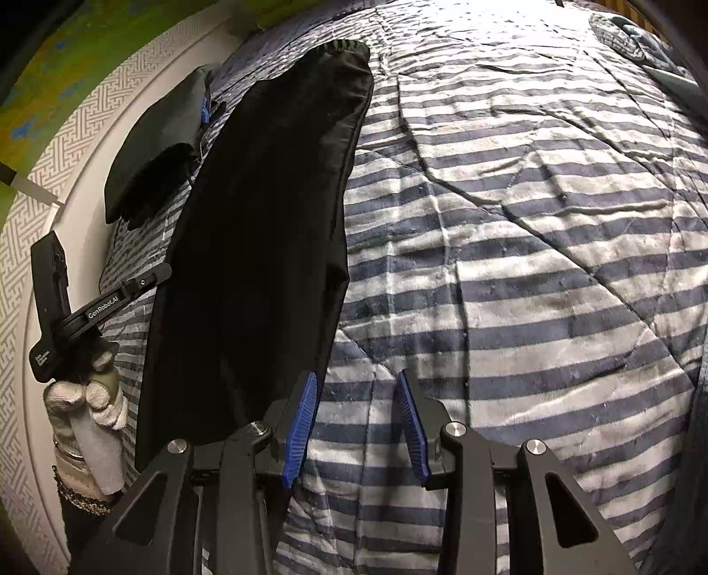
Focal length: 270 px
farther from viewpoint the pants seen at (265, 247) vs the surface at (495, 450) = the pants seen at (265, 247)
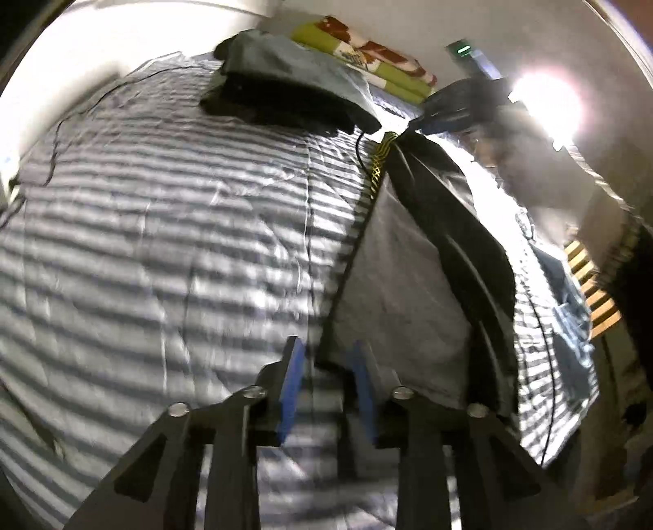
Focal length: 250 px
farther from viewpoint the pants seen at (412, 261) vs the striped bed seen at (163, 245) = the pants
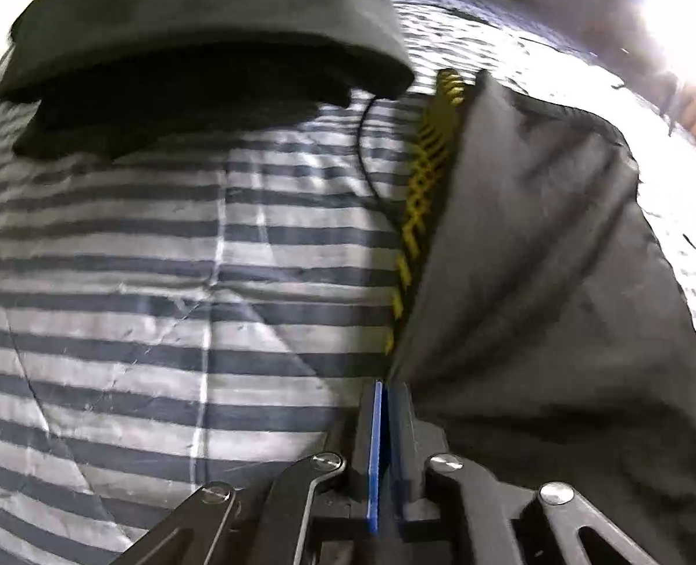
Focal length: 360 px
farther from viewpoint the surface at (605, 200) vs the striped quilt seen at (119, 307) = the surface at (605, 200)
